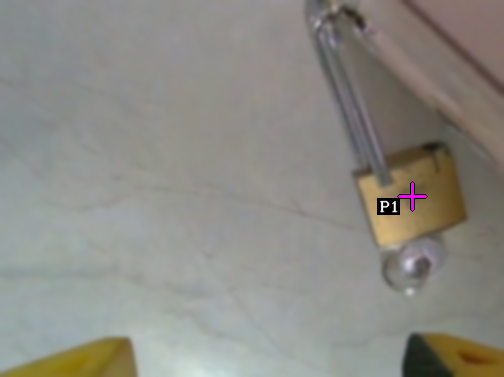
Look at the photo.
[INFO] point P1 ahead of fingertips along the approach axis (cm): 7
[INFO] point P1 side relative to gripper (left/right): right
